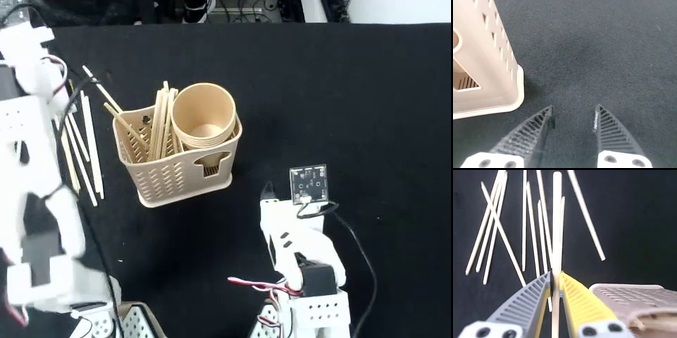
Question: From the camera, how far is the surface at [481, 316]?
Answer: 11.1 in

Question: From the camera, how far is the surface at [509, 208]?
Answer: 11.4 in

Question: Compared with the surface at [511, 330], is the surface at [572, 215] farther from the camera? Yes or no?
Answer: yes

Question: If I drew a straight line from the surface at [572, 215] to the surface at [481, 316], how long would it be?
Answer: 9.6 in

Question: Distance of the surface at [608, 282] from the lens?
Answer: 11.5 in

